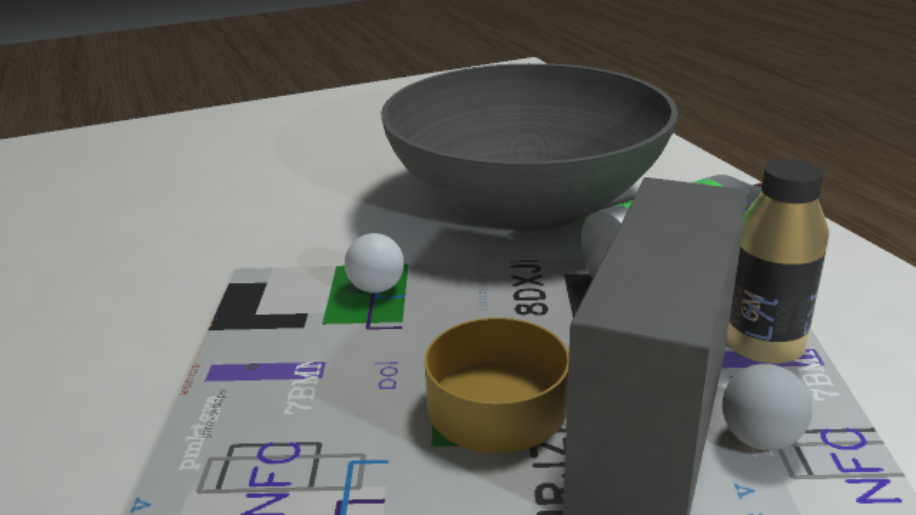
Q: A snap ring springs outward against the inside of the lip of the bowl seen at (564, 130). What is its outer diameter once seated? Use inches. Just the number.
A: 8.5
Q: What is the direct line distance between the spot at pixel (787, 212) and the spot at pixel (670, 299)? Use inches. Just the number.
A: 5.5
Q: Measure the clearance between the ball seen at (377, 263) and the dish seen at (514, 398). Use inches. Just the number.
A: 3.6
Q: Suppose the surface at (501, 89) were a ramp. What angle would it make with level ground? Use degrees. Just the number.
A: 67
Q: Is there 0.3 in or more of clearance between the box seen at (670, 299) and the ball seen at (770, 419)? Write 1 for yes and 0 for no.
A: 0
